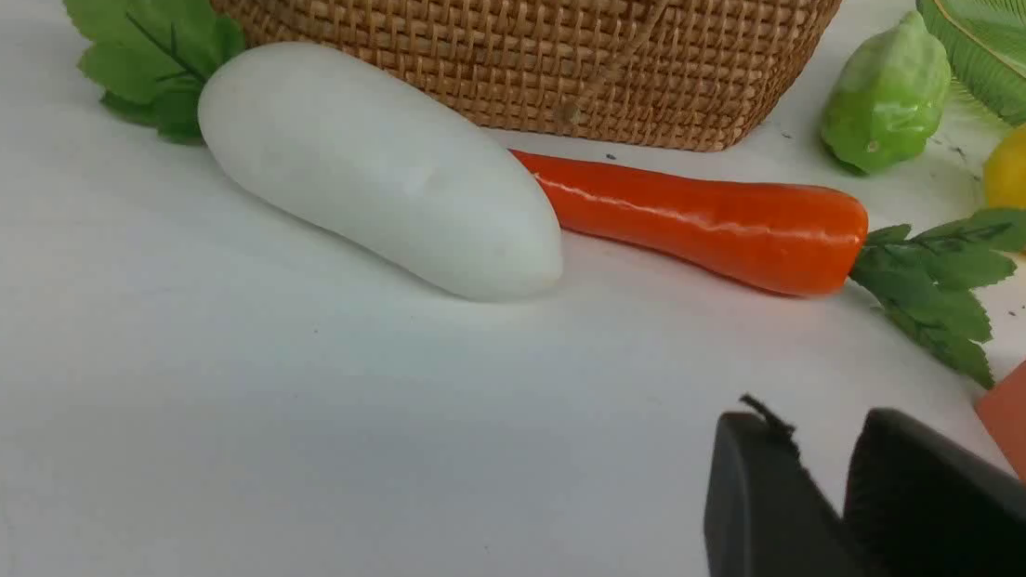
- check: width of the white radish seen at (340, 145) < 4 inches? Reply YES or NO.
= YES.
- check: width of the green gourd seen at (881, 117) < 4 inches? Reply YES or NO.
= YES.
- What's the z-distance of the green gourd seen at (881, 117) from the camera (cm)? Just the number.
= 37.0
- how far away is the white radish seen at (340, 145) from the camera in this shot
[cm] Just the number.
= 25.9
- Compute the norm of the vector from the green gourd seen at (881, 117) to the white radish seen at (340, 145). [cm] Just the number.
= 24.6
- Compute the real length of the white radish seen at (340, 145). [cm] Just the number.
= 12.7
